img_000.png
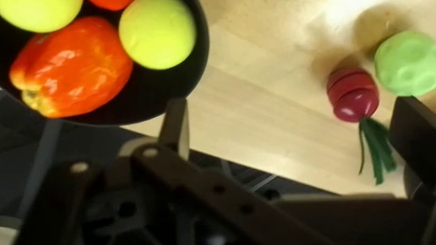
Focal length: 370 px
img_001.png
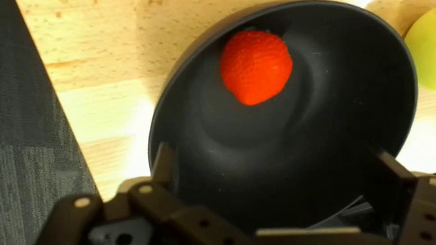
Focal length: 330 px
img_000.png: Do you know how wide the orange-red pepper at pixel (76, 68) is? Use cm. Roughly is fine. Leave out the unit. 9
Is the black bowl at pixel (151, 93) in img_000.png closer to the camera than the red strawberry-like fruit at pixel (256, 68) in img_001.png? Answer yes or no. no
